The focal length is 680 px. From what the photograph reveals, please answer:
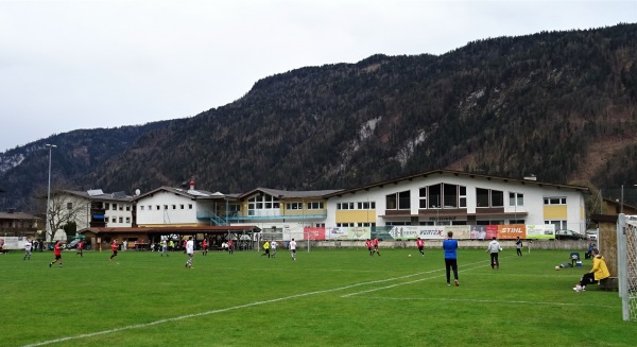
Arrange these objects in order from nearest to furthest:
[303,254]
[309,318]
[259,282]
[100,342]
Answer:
[100,342] → [309,318] → [259,282] → [303,254]

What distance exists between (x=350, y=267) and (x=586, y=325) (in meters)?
23.6

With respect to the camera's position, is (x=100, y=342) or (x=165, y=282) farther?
(x=165, y=282)

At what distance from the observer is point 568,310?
17.6 metres

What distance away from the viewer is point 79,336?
45.5 ft

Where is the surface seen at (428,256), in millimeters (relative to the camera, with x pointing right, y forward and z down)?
(8862, 54750, 6679)

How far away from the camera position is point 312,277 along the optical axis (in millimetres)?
30750

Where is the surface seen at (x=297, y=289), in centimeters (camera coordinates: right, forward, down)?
(-75, 2456, 419)

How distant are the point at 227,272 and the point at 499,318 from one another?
2191cm

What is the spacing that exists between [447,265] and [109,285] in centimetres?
1306

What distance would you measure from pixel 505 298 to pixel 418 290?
12.6ft

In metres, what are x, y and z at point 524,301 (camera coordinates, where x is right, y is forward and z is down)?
(5.95, 19.56, 3.70)

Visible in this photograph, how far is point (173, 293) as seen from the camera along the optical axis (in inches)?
915

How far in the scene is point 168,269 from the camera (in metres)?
39.9

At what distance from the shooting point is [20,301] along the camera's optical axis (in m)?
20.7

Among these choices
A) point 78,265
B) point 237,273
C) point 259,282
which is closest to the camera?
point 259,282

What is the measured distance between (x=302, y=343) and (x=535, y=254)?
49448 millimetres

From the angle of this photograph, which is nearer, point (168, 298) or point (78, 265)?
point (168, 298)

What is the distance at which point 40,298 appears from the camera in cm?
2161

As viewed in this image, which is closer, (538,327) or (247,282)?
(538,327)

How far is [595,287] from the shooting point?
79.2 feet

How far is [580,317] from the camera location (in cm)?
1631

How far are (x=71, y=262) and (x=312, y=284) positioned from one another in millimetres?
29968
